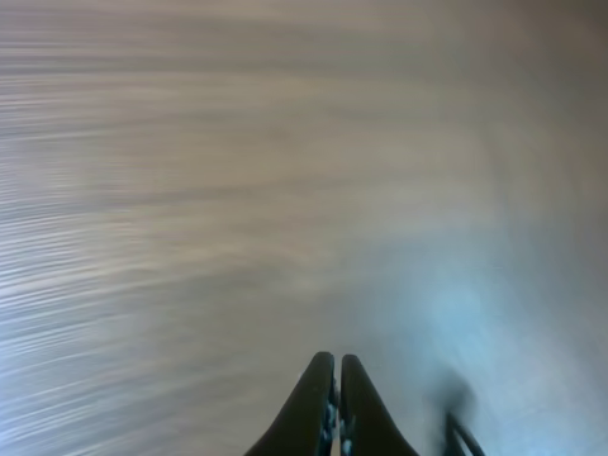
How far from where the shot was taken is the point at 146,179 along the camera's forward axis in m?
0.28

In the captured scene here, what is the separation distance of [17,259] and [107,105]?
11.2cm

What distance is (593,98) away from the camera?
465mm

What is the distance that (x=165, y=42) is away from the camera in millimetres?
315

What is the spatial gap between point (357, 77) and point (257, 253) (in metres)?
0.19

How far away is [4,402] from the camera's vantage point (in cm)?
22.4

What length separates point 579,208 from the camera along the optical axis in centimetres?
40.0

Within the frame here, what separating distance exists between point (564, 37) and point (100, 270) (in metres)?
0.57

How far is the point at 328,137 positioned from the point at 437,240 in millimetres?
124

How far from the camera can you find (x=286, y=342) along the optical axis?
0.27 metres

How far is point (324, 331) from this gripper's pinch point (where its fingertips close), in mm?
193

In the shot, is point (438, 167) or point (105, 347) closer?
point (105, 347)

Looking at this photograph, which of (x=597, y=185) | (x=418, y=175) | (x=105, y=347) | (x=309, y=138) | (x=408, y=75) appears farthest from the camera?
(x=597, y=185)

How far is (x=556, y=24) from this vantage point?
0.49 metres

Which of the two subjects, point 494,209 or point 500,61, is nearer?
point 494,209

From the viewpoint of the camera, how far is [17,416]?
0.735 feet

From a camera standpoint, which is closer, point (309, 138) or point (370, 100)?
point (309, 138)

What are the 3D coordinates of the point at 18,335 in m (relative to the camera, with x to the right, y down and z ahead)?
(-0.153, 0.058, 0.235)

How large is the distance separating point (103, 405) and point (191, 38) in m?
0.26

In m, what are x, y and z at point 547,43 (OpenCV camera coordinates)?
(0.295, -0.223, 0.469)

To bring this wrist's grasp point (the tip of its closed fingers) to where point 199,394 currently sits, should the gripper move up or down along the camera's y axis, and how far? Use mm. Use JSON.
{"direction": "down", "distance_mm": 65}

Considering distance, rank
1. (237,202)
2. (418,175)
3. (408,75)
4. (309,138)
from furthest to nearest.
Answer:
(408,75) → (418,175) → (309,138) → (237,202)

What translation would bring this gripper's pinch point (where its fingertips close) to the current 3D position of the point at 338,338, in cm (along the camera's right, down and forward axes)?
(1.7, 4.3, 19.0)

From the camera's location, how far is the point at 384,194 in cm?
33.2

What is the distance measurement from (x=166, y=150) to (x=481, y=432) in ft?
1.01

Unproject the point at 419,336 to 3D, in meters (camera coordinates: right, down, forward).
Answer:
(0.088, 0.082, 0.304)

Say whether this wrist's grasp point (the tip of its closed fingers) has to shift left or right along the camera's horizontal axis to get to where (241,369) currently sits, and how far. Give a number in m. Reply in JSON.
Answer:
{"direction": "left", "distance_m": 0.046}
